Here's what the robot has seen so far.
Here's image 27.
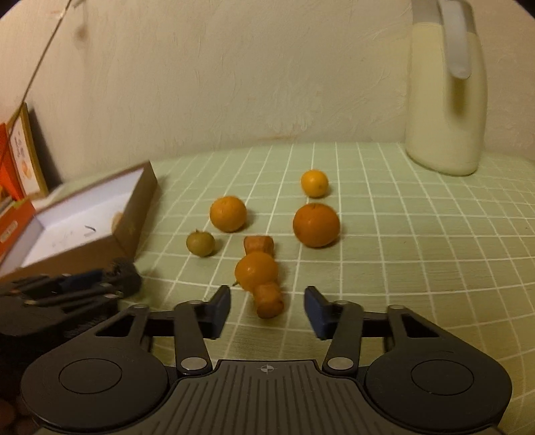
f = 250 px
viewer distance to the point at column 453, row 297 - 15 cm
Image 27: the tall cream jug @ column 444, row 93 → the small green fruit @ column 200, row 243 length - 34 cm
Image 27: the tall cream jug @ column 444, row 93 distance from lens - 22 cm
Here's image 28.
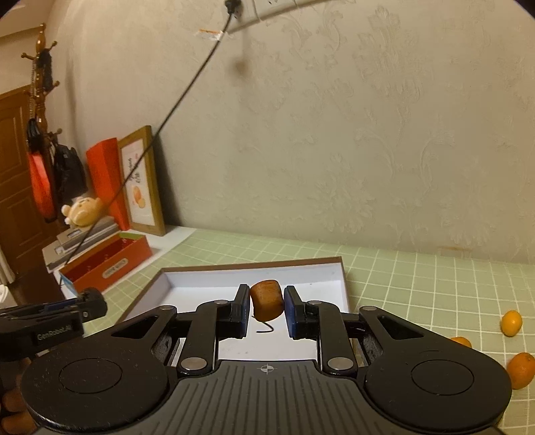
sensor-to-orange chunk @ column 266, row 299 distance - 12 cm
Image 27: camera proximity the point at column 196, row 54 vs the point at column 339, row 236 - the point at column 339, row 236
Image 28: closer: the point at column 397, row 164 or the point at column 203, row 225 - the point at column 397, row 164
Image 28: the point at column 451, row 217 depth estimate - 36 cm
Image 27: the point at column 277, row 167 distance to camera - 37 cm
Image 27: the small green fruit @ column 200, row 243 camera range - 23 cm
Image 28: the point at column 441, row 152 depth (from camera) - 33 cm
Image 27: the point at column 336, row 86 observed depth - 37 cm
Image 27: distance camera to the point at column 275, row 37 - 33 cm
